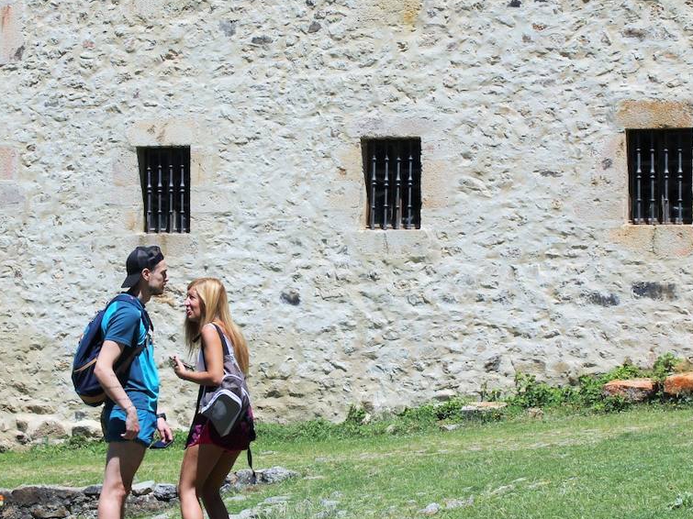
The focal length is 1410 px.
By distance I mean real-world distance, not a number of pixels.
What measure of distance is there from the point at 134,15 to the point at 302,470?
5903 mm

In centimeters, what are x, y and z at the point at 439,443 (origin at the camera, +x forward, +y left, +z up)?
(1181, -77, -153)

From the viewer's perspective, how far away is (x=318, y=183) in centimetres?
1389

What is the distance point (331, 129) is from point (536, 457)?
4923 millimetres

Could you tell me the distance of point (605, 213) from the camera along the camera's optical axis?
13.1 meters

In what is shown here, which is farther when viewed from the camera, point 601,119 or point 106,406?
point 601,119

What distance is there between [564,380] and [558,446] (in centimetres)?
256

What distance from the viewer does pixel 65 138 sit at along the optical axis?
48.2 feet

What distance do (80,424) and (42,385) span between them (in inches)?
23.3

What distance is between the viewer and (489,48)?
13411 millimetres

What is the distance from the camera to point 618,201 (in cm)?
1304

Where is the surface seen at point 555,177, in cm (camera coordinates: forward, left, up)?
(1320, -195, 77)

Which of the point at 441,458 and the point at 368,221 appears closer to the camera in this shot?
the point at 441,458

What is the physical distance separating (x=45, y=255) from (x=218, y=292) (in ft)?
26.6

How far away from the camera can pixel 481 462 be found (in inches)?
393

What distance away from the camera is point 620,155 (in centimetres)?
1302

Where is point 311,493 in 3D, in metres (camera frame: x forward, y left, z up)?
(9.46, 0.23, -1.57)

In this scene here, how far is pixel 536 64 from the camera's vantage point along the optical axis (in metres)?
13.3

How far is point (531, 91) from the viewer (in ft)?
43.5

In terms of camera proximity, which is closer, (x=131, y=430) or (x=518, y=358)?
(x=131, y=430)

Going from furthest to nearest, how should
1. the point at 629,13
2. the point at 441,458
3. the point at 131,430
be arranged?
the point at 629,13
the point at 441,458
the point at 131,430

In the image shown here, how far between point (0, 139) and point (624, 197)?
6.55 meters

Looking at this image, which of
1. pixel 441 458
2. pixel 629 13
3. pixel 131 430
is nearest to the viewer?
pixel 131 430
